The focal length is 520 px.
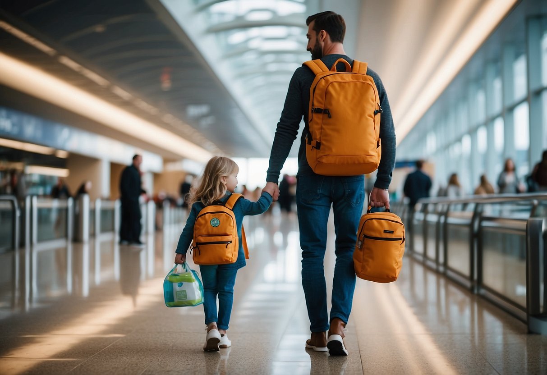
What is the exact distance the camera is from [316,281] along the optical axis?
285 centimetres

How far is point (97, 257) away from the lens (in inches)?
331

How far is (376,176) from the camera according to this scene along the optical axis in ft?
9.40

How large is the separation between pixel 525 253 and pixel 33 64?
44.9 ft

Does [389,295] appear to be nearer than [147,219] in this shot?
Yes

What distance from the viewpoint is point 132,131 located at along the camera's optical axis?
25.6m

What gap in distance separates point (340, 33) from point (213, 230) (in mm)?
1298

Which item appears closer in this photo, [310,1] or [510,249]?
[510,249]

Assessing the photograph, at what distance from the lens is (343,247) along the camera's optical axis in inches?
114

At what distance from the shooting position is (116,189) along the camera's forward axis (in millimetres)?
32750

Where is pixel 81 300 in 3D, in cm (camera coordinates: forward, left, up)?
(459, 169, -99)

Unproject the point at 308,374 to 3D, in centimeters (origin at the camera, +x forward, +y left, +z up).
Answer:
(246, -17, -88)

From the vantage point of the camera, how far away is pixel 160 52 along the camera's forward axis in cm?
1378

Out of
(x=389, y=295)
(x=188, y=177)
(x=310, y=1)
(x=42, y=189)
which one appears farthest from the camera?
(x=42, y=189)

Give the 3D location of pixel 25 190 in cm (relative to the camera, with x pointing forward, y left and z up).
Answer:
(1352, 643, -9)

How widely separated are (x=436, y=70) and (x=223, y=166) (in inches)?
628

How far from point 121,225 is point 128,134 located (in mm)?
15104

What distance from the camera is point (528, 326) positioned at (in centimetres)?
346

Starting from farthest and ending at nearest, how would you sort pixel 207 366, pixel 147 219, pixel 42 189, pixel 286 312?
1. pixel 42 189
2. pixel 147 219
3. pixel 286 312
4. pixel 207 366

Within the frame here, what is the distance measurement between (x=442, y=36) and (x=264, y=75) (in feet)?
30.7

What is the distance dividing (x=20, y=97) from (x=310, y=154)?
50.9 feet

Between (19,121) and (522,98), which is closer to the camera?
(522,98)

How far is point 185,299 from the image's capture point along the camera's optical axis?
112 inches
